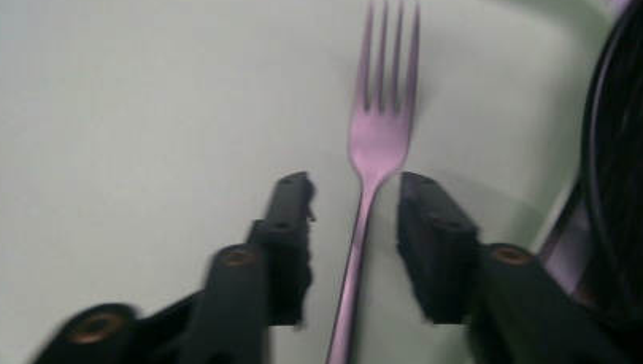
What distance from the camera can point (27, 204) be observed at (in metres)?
0.177

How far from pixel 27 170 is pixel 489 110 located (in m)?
0.223

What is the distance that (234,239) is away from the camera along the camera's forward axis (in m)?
0.150

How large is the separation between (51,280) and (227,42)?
14.3 cm

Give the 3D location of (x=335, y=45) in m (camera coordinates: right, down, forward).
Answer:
(0.006, -0.059, 0.149)

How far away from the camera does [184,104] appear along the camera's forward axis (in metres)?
0.163

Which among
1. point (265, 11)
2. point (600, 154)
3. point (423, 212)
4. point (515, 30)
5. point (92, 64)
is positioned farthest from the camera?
point (92, 64)

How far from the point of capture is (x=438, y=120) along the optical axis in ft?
0.443

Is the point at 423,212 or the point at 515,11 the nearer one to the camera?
the point at 423,212

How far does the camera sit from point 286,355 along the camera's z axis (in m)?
0.137

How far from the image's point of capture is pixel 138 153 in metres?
0.166

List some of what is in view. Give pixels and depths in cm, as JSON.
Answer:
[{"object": "fork", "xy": [377, 139], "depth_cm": 14.0}]

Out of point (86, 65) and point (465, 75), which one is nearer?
point (465, 75)

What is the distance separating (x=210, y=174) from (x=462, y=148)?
0.107 meters

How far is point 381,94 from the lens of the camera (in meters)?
0.141

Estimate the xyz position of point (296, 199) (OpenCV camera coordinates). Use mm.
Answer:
(-6, 4, 87)

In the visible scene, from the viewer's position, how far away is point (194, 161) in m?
0.159

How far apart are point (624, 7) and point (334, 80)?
0.099 m
